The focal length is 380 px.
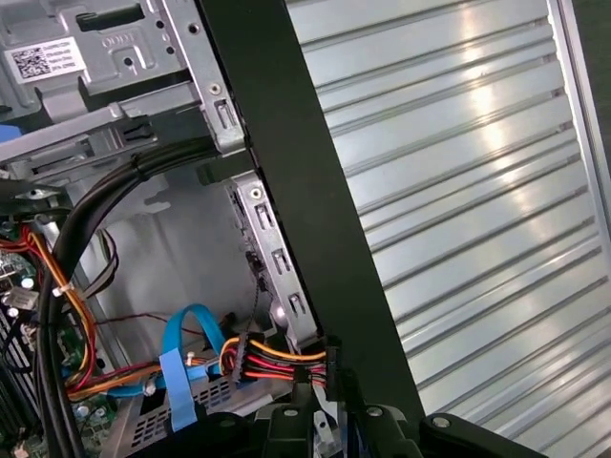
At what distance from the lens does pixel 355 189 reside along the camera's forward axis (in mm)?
368

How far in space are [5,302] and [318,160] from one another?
24.7 cm

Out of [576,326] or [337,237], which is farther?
[576,326]

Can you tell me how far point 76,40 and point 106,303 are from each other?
0.730ft

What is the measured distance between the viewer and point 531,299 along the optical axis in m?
0.44

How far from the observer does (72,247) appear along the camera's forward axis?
20.6 cm

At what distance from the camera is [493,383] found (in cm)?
43.0

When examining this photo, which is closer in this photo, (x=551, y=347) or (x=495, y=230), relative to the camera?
(x=495, y=230)

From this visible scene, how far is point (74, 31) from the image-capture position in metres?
0.15

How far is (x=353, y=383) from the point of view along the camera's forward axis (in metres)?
0.14

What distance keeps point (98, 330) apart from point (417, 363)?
308 millimetres

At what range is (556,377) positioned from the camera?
458 mm

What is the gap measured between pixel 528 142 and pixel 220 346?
15.86 inches

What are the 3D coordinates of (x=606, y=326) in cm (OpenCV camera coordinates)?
(38.8, 12.1, 48.1)

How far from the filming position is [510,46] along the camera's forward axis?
40.7cm

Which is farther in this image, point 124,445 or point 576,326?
point 576,326

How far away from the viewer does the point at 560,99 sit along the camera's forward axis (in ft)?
1.42

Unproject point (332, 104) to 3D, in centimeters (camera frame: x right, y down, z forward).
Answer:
(2.6, -12.2, 35.6)

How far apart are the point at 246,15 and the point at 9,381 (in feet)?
0.99

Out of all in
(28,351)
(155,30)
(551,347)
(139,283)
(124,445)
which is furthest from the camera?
(551,347)

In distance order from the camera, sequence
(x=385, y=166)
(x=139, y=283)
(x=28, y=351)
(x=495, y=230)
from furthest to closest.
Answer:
(x=495, y=230) → (x=385, y=166) → (x=139, y=283) → (x=28, y=351)

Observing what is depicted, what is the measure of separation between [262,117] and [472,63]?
329mm

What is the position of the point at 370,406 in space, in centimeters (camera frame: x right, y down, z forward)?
(2.1, 5.5, 11.9)
